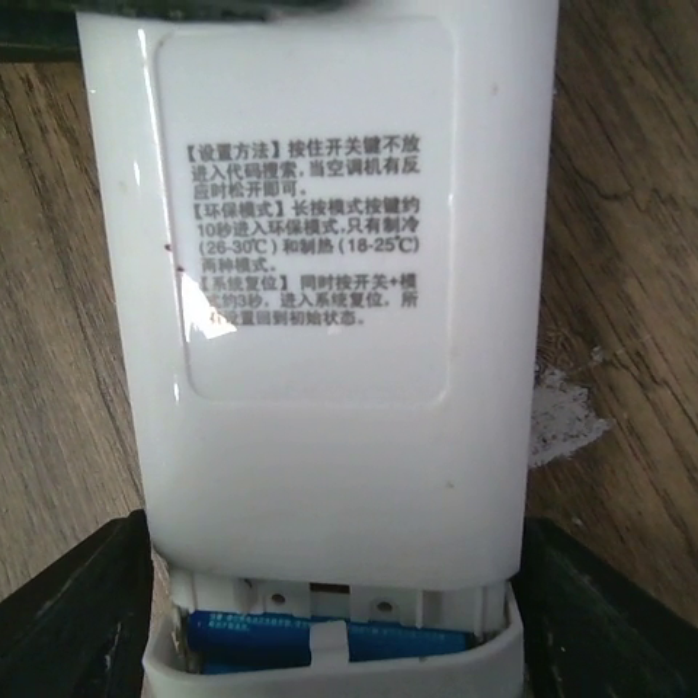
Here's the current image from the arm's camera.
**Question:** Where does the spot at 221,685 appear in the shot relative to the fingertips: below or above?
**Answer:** below

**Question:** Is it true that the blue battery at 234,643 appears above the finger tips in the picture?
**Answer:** no

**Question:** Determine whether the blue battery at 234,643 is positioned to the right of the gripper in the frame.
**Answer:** no

